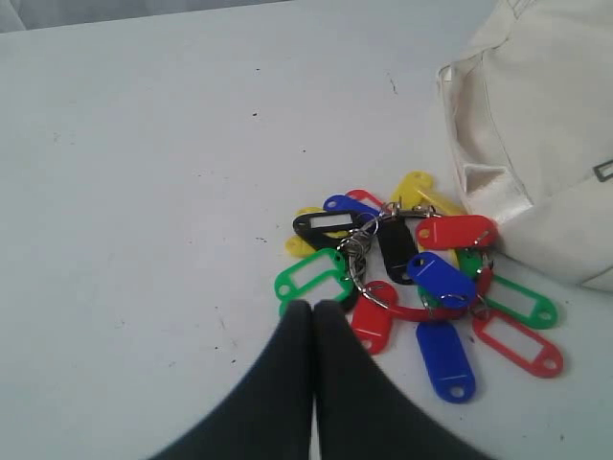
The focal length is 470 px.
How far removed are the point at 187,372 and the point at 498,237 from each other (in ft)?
0.657

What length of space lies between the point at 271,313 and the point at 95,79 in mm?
392

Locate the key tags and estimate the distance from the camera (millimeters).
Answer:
(413, 277), 280 millimeters

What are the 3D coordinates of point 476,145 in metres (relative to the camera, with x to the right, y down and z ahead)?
(0.120, -0.045, 0.334)

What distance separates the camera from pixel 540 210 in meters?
0.275

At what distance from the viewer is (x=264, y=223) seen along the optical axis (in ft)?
1.111

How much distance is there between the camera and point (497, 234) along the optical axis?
0.293m

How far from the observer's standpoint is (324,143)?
406 mm

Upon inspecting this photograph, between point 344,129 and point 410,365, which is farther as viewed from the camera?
point 344,129

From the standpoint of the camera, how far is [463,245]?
0.290 metres

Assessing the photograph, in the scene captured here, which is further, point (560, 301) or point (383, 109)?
point (383, 109)

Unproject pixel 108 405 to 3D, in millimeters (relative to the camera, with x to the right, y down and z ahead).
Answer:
(-103, 103, 249)

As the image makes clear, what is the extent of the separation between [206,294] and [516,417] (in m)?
0.183

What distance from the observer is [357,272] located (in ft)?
0.958

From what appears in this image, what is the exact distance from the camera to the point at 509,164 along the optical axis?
0.998ft

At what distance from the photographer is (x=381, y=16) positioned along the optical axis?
589 mm

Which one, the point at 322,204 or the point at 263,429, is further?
the point at 322,204

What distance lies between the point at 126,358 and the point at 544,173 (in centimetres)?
26.5
